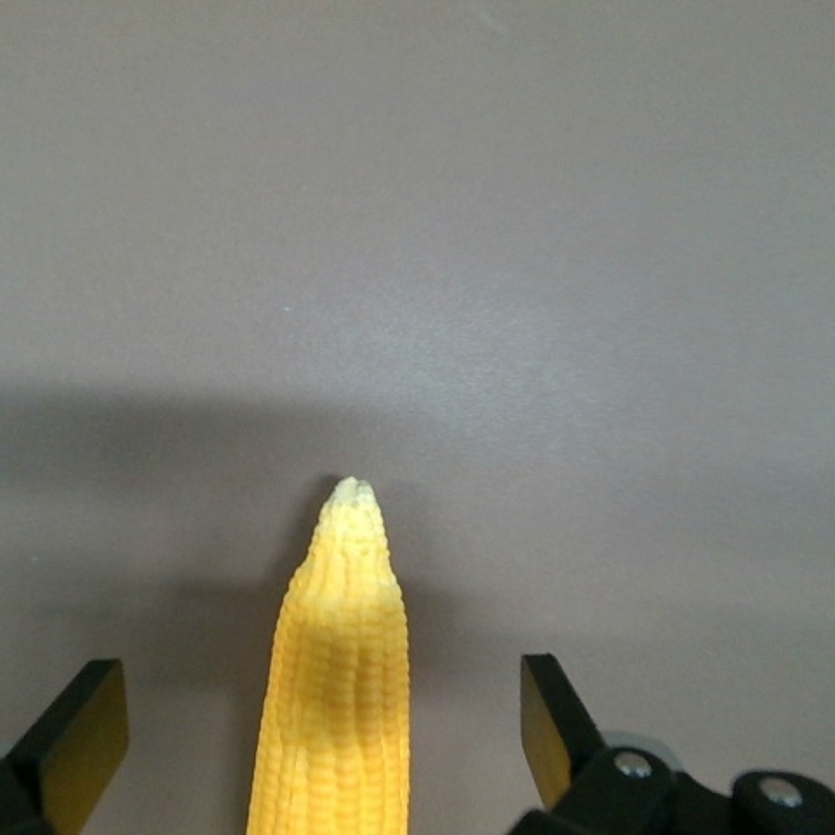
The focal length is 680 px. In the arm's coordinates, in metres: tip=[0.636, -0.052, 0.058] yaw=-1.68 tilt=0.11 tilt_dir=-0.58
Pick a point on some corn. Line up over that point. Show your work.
Corn: at (333, 743)
Spot straight below the gripper: (325, 646)
Offset right in the picture: about 0.002 m
Offset up in the picture: about -0.025 m
Picture right, in the arm's axes = (cos(yaw), sin(yaw)) = (cos(-1.68), sin(-1.68)) = (-0.109, -0.994)
Picture up, in the arm's axes = (-sin(yaw), cos(yaw)) = (0.994, -0.109)
Move = offset right * picture right + offset up * picture up = 0.002 * (-0.109, -0.994) + (-0.025) * (0.994, -0.109) = (-0.025, 0.001) m
New position = tip + move = (0.636, -0.052) + (-0.025, 0.001) = (0.611, -0.051) m
Length of the move = sqrt((-0.025)^2 + 0.001^2) = 0.025 m
Lined up to begin with (within 0.02 m)? 0.025 >= 0.02, so no
